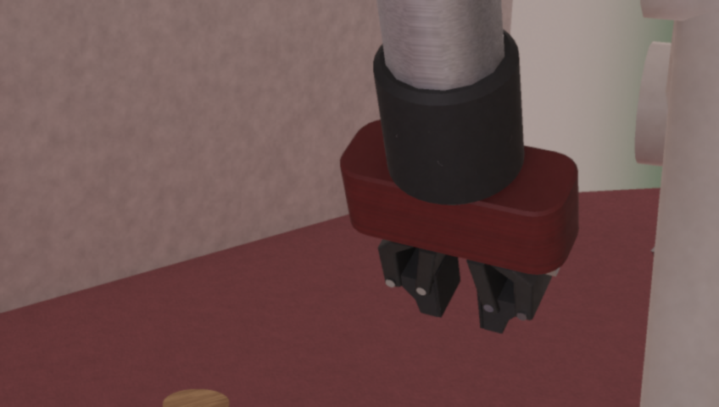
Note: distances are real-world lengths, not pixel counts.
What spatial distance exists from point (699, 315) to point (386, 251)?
0.938 feet

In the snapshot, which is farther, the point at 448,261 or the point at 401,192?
the point at 448,261

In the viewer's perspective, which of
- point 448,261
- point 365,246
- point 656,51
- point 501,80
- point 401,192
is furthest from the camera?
point 365,246

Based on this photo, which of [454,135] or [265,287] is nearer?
[454,135]

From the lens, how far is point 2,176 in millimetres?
3847

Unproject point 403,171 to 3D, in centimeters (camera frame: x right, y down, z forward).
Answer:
(1.7, -1.2, 48.1)

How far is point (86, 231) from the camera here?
4.141m

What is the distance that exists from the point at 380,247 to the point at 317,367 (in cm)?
313.8

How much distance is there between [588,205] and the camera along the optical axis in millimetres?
5465

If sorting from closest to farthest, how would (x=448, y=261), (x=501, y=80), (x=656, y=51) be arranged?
(x=501, y=80), (x=448, y=261), (x=656, y=51)

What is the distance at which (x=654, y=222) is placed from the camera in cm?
525.2

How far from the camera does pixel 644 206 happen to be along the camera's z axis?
5491 millimetres

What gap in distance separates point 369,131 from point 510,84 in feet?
0.284

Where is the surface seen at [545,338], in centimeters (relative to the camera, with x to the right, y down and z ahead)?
(59.2, 43.0, 393.3)

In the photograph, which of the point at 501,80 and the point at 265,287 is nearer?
the point at 501,80

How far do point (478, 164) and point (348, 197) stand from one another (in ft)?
0.238

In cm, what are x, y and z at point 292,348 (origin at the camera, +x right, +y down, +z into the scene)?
(-20.6, 44.1, 377.3)

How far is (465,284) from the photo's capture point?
173.11 inches

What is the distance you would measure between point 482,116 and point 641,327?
3.740 metres

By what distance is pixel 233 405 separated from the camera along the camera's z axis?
11.054ft

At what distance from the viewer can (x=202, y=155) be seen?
447.2cm

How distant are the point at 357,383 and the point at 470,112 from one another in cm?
314.1

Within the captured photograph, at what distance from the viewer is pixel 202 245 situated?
4.568 metres
